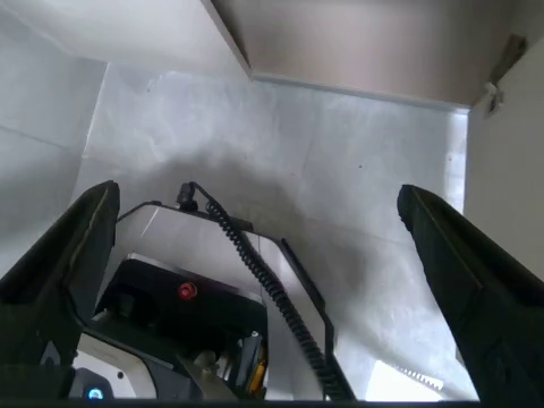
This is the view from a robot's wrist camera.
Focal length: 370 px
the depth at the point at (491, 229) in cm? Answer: about 47.7 cm
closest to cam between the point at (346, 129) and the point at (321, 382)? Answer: the point at (321, 382)
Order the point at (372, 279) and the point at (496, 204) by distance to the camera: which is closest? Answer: the point at (496, 204)
